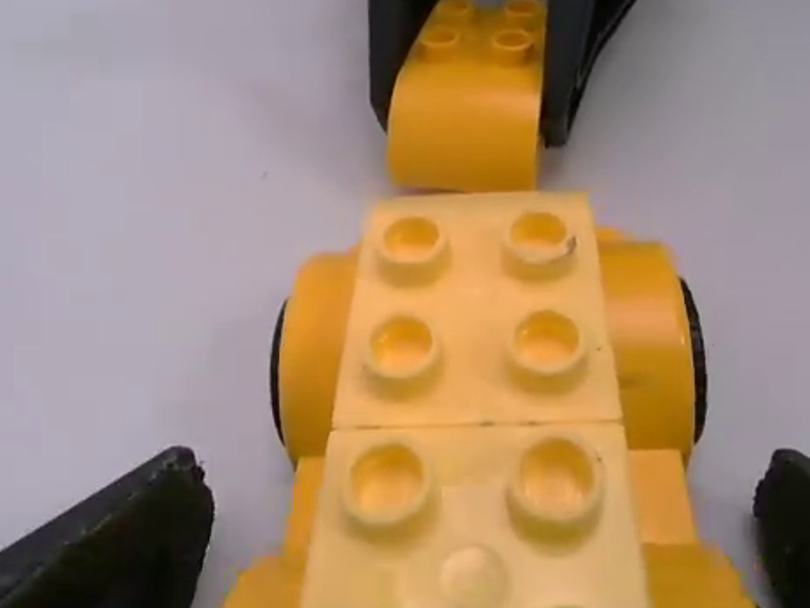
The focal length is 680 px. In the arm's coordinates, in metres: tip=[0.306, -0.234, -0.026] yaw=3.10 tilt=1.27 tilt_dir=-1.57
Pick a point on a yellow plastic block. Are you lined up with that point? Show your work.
Yellow plastic block: pixel (466, 540)
Going straight down, the gripper lands at: (479, 488)
Offset right in the image ≈ 0.002 m
Offset up in the image ≈ -0.018 m
Image right, in the arm's axes = (cos(yaw), sin(yaw)) = (cos(3.10), sin(3.10)) = (-0.999, 0.042)
Image up, in the arm's axes = (-sin(yaw), cos(yaw)) = (-0.042, -0.999)
Move = offset right × image right + offset up × image up = 0.002 × (-0.999, 0.042) + (-0.018) × (-0.042, -0.999) = (-0.001, 0.018) m
New position = tip + move = (0.306, -0.234) + (-0.001, 0.018) = (0.305, -0.216) m
Length of the move = √((-0.001)² + 0.018²) = 0.018 m
Lined up (within 0.02 m)? 0.018 < 0.02, so yes
